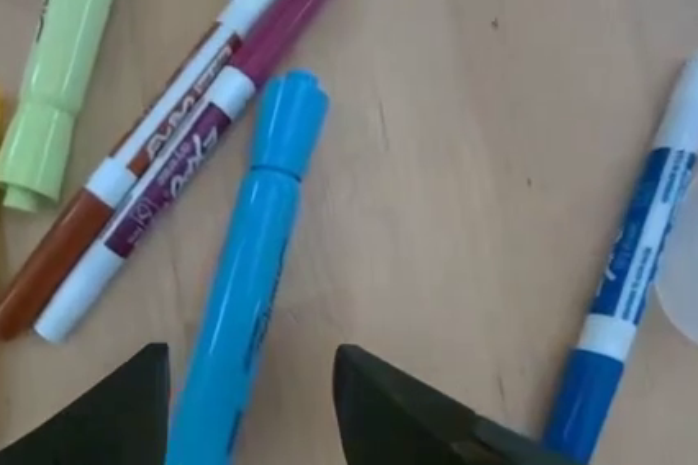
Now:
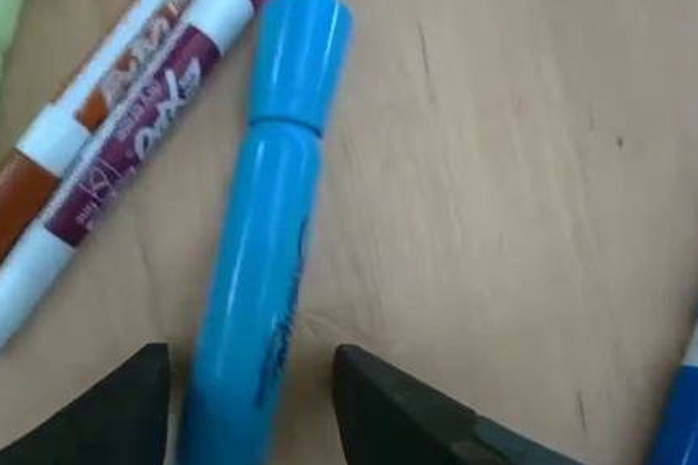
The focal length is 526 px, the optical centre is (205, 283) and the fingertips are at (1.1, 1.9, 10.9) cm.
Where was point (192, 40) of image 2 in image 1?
[211, 113]
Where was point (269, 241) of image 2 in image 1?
[256, 254]
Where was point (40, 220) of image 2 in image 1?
[100, 239]
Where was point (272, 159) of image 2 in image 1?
[263, 196]
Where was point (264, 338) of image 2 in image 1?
[250, 322]
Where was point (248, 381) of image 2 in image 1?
[241, 352]
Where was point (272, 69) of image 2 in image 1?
[268, 132]
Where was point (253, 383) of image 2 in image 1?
[245, 353]
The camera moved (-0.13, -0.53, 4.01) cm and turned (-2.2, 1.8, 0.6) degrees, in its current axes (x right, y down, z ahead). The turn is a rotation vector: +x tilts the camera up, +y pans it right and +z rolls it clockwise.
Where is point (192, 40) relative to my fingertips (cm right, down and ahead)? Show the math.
Match in image 1: (211, 113)
Lens distortion: small
Corrected for the turn = (211, 113) rotated by (2.2, -1.8, -0.6) degrees = (193, 90)
Disparity in y = 90 - 40 = 50 px
Pixels from centre = 90 - 283 = -193 px
Depth = (focal length * move down - pixels from centre * move ahead) / disparity = (526 * (-0.53) - (-193) * 4.01) / 50 = (-278.78 - (-773.93)) / 50 = 495.15 / 50 = 9.9 cm
Right of the camera = (x - centre x) * depth / focal length = (192 - 205) * 9.9 / 526 = -0.2 cm
Down from the camera = (y - centre y) * depth / focal length = (40 - 283) * 9.9 / 526 = -4.6 cm
Offset = (right, down, depth) - fingertips = (-0.2, -4.6, 9.9) - (1.1, 1.9, 10.9) = (-1.3, -6.5, -1.0) cm
Between the fingers? no
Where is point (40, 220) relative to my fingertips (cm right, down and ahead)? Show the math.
Match in image 1: (100, 239)
Lens distortion: small
Corrected for the turn = (100, 239) rotated by (2.2, -1.8, -0.6) degrees = (82, 219)
Disparity in x = 82 - 40 = 42 px
Pixels from centre = 82 - 205 = -123 px
Depth = (focal length * move right - pixels from centre * move ahead) / disparity = (526 * (-0.13) - (-123) * 4.01) / 42 = (-68.38 - (-493.23)) / 42 = 424.85 / 42 = 10.1 cm
Right of the camera = (x - centre x) * depth / focal length = (40 - 205) * 10.1 / 526 = -3.2 cm
Down from the camera = (y - centre y) * depth / focal length = (220 - 283) * 10.1 / 526 = -1.2 cm
Offset = (right, down, depth) - fingertips = (-3.2, -1.2, 10.1) - (1.1, 1.9, 10.9) = (-4.3, -3.1, -0.8) cm
Between the fingers? no
